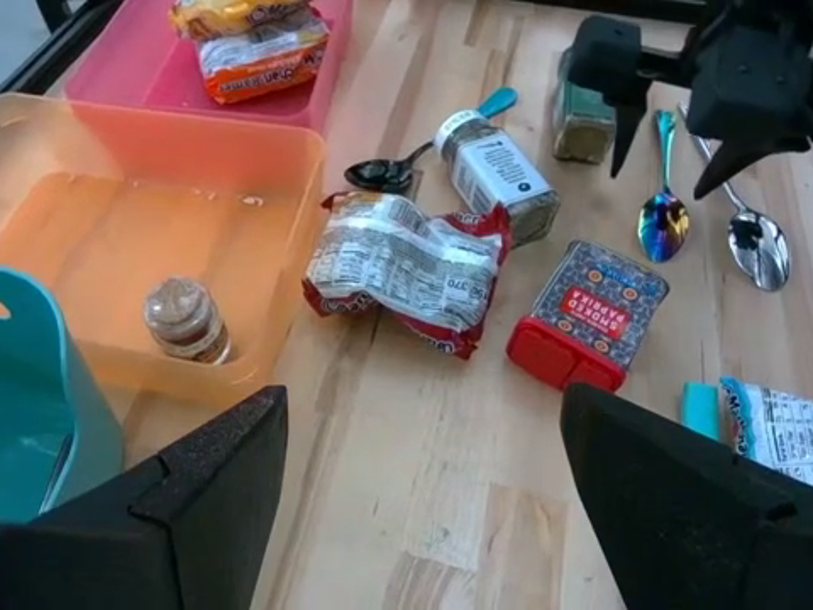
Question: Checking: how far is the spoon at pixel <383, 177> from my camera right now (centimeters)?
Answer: The camera is 42.4 centimeters from the spoon at pixel <383, 177>.

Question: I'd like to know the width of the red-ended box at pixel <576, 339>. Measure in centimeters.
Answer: About 6.2 centimeters.

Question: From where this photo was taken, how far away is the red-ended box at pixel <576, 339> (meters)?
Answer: Estimated at 0.308 meters.

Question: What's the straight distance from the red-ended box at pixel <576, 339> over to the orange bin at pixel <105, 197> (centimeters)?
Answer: Roughly 36.4 centimeters.

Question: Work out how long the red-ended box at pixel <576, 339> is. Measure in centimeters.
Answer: around 9.1 centimeters

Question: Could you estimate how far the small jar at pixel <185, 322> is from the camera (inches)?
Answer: The small jar at pixel <185, 322> sits about 12.1 inches away.

